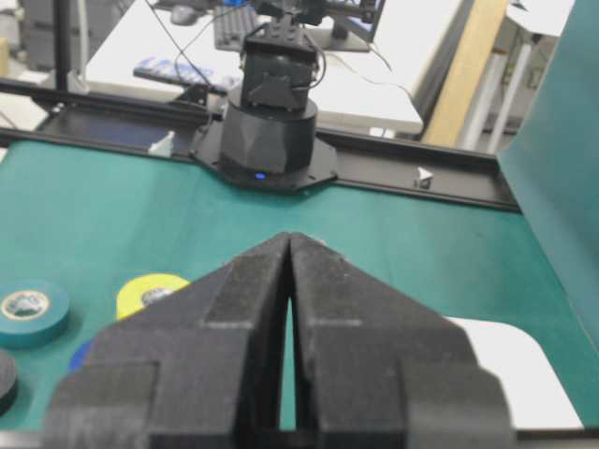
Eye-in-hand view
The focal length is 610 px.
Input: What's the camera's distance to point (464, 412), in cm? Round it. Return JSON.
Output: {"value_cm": 7}
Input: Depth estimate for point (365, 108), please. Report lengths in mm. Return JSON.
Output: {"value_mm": 1241}
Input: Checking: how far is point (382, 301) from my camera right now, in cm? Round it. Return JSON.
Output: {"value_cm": 10}
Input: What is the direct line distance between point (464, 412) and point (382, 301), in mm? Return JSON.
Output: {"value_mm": 29}
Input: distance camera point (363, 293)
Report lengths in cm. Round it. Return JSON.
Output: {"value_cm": 10}
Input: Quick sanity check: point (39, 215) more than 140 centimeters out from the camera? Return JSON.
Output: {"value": false}
